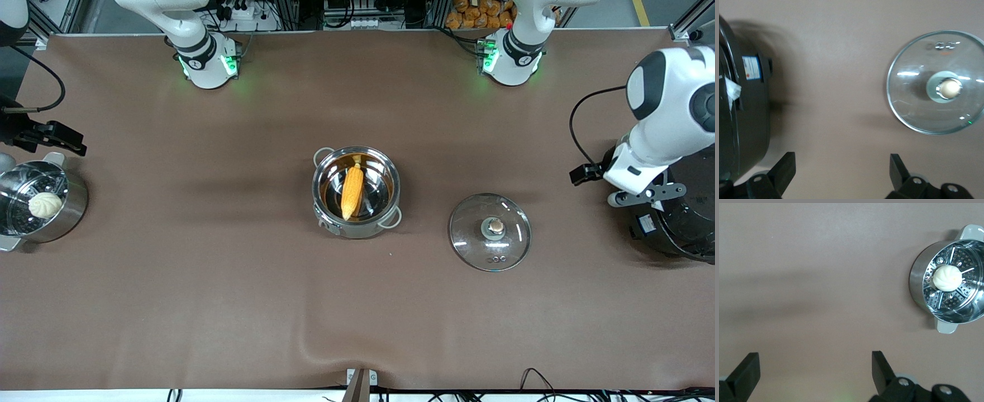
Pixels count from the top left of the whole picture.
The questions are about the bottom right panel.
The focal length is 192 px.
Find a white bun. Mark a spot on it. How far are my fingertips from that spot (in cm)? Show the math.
Where the fingertips would meet: pixel (816, 353), depth: about 16.4 cm
White bun: pixel (946, 277), depth: about 54.9 cm
Ahead = object depth - fingertip depth = 54.9 - 16.4 = 38.5 cm
Right of the fingertips: about 35.1 cm
Down from the fingertips: about -7.8 cm
Distance = sqrt(ahead^2 + right^2 + down^2) = sqrt(38.5^2 + 35.1^2 + (-7.8)^2) = 52.7 cm
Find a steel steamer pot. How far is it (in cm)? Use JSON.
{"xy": [919, 283], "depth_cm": 53.3}
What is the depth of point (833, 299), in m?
0.58
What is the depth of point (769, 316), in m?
0.58
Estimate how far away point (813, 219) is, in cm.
53.6
